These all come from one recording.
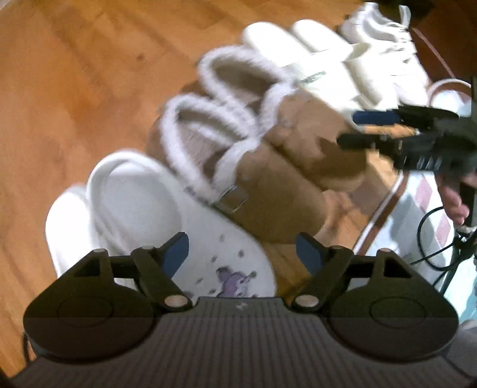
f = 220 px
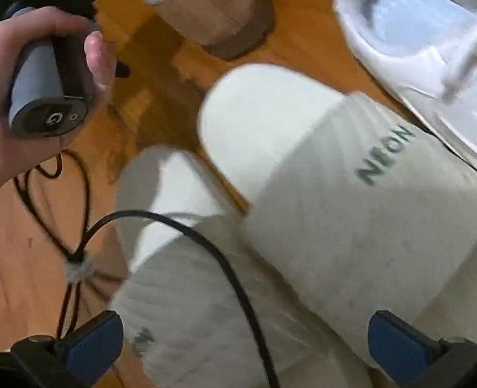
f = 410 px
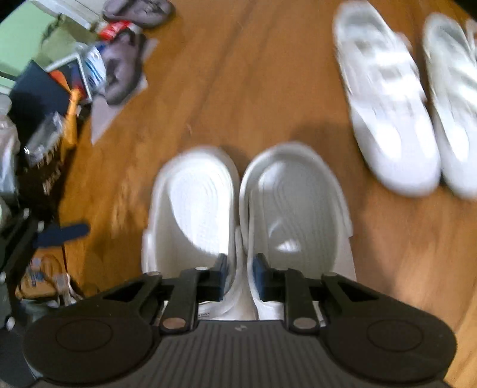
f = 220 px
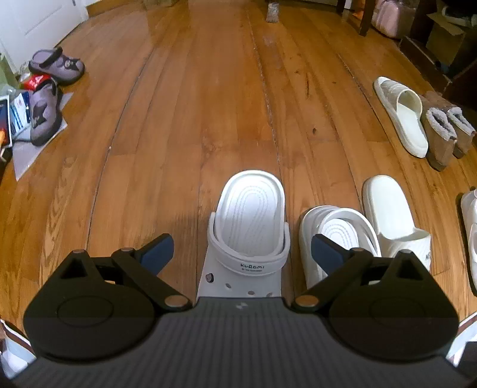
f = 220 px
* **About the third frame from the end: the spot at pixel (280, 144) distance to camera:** 24.0 cm
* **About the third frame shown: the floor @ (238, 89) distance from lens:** 32.0 cm
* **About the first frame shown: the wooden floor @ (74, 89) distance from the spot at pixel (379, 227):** 67.5 cm
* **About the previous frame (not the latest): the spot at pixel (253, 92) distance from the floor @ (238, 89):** 2.6 cm
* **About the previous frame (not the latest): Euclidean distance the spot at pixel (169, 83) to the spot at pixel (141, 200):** 24.7 cm
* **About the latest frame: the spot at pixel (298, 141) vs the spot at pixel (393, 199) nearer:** The spot at pixel (393, 199)
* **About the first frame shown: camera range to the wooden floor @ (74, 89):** 34.6 cm
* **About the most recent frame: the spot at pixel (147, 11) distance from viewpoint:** 84.9 cm
